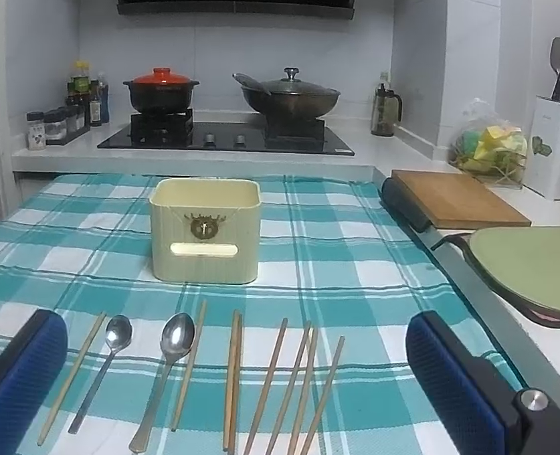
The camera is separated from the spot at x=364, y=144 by 53 inches.
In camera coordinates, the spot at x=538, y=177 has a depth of 37 inches.
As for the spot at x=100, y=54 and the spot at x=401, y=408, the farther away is the spot at x=100, y=54.
